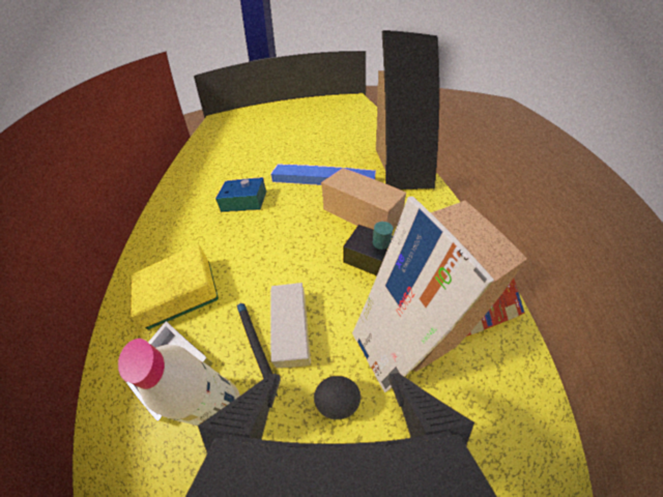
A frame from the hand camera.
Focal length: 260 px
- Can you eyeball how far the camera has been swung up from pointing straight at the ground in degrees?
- 42°
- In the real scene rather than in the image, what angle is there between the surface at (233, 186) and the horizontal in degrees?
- 1°
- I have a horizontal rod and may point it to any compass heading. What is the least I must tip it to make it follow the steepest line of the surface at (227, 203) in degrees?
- 90°
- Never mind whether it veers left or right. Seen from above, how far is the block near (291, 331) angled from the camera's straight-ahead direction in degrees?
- 4°
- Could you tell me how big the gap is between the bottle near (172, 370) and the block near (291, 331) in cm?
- 4.6 centimetres
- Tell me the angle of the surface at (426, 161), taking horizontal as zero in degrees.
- 74°
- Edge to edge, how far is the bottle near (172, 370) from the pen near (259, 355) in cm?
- 2.9 centimetres
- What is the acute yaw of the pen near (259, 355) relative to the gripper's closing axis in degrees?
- 62°
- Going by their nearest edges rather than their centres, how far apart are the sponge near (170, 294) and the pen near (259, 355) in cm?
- 3.2 centimetres
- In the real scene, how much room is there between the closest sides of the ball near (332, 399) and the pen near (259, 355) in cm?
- 3.6 centimetres
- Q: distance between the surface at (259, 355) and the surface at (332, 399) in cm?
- 8.9 centimetres
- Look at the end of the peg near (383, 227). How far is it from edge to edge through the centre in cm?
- 2.1 centimetres
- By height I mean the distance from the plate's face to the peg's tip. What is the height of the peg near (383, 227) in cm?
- 2.4 centimetres
